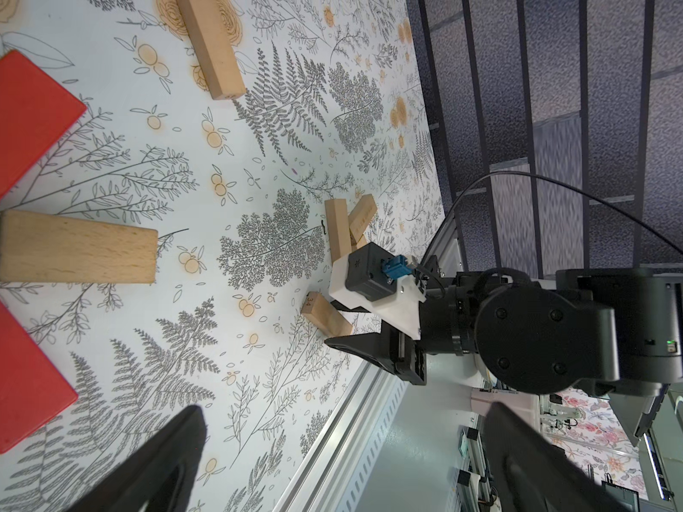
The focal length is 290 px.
**Question:** if the hand moves 7 cm straight ahead, does it still fall short of the plain tan wooden brick seen at 50,248
(Y/N)
**Answer:** N

**Question:** Exercise: find the lateral displacement from the fingertips to the plain tan wooden brick seen at 50,248. Roughly is fine.
**Answer:** left by 13 cm

